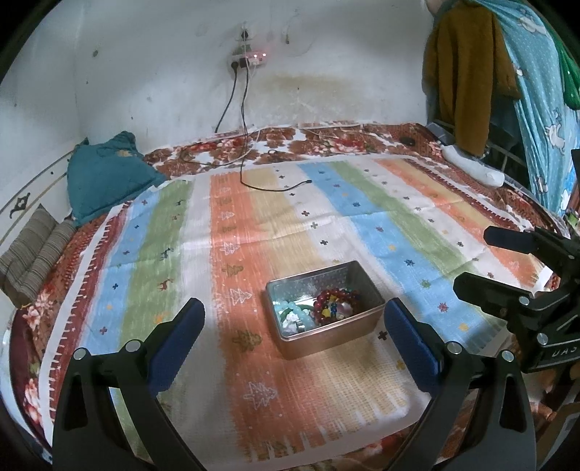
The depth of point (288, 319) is 31cm.
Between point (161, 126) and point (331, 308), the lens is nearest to point (331, 308).
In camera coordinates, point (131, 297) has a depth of 33cm.
